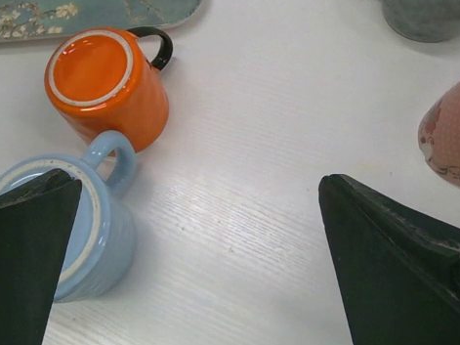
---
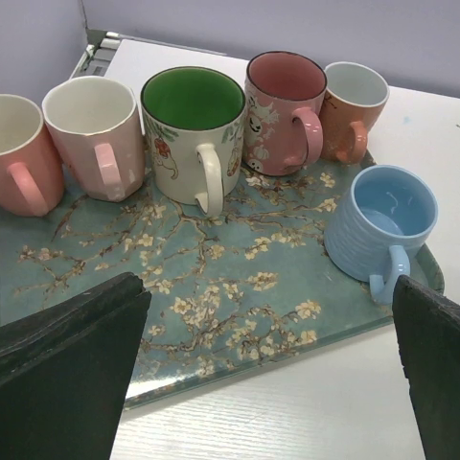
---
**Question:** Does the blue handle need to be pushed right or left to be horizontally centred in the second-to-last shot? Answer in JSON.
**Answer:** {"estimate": "right"}

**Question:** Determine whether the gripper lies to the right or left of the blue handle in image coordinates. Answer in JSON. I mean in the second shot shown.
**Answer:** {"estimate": "left"}

